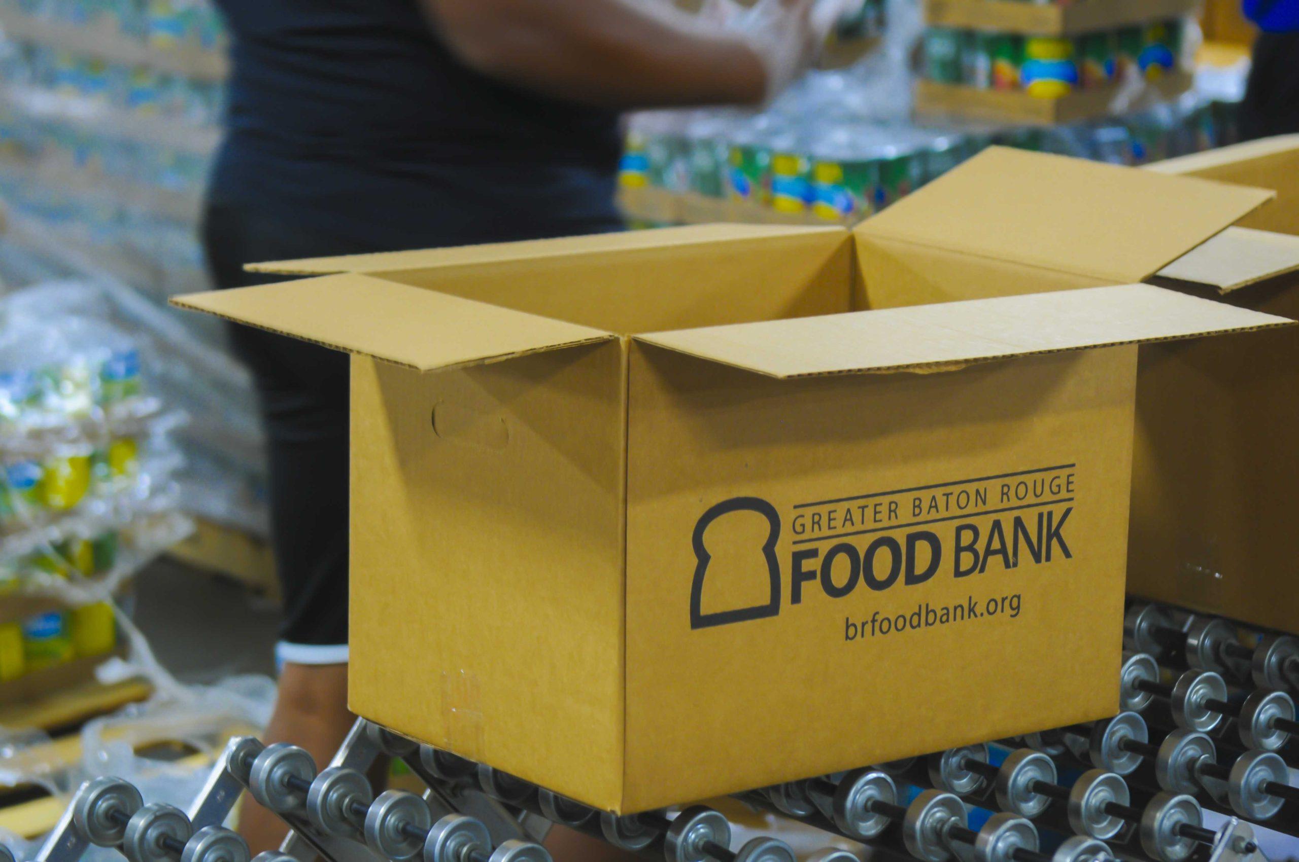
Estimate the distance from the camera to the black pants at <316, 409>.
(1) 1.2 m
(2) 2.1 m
(2) 2.1 m
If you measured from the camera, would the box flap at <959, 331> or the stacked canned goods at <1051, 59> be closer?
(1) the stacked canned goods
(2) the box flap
(2) the box flap
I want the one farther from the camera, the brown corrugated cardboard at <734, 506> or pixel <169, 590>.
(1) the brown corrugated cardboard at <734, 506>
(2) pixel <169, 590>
(2) pixel <169, 590>
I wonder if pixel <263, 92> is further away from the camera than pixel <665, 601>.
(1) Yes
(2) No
(1) Yes
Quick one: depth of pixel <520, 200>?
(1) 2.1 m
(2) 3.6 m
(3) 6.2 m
(1) 2.1 m
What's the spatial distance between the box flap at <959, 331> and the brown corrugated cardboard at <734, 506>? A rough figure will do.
0.2 m
